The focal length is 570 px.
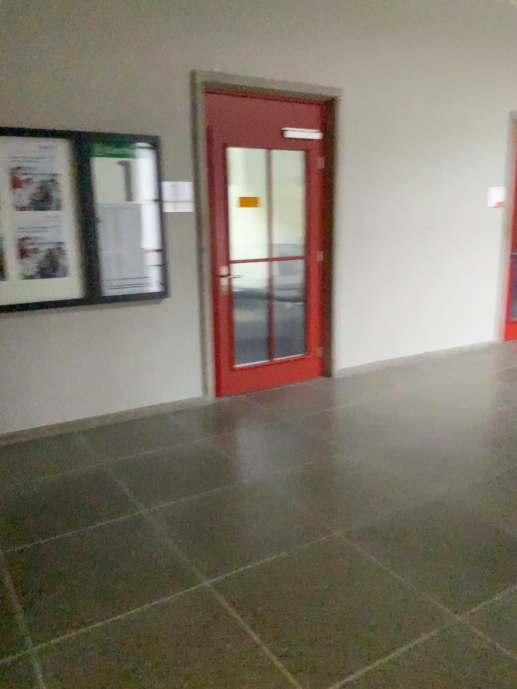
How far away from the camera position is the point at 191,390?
176 inches

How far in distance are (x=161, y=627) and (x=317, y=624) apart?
0.56m

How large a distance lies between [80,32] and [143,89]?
494mm

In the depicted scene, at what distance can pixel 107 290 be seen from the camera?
3996 mm

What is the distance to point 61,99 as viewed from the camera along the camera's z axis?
11.9ft

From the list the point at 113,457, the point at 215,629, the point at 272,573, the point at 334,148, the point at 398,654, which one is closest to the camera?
the point at 398,654

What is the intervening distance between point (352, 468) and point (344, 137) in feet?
9.52

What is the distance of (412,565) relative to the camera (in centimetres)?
240

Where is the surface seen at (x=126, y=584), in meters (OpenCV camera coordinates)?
(-0.53, 0.99, 2.30)

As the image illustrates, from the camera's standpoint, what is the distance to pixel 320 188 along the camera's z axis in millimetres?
4844

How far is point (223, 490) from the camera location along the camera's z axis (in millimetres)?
3088

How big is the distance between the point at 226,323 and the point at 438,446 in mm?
1835

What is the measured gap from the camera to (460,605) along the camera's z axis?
2.15m

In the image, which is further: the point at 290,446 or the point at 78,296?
the point at 78,296

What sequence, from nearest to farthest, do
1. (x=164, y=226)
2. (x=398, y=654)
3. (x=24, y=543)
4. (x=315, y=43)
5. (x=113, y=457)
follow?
(x=398, y=654)
(x=24, y=543)
(x=113, y=457)
(x=164, y=226)
(x=315, y=43)

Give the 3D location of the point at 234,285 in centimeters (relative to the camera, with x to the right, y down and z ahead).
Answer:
(-20, -44, 490)

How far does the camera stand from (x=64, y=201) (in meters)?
3.75

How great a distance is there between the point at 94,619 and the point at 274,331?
10.3 feet

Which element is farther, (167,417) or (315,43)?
(315,43)

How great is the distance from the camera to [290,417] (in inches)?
165

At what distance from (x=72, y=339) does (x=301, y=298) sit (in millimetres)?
1950

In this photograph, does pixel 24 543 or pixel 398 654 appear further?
pixel 24 543

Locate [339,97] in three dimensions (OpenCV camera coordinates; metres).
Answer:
(0.67, -1.97, 4.69)
